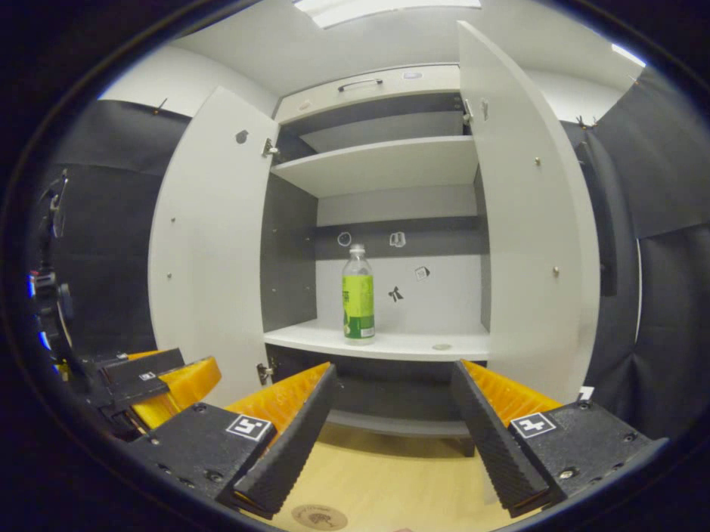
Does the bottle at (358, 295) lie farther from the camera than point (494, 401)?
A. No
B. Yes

B

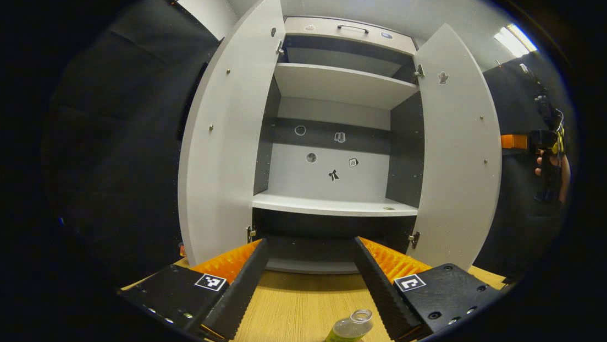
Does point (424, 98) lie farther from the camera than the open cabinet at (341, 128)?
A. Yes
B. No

B

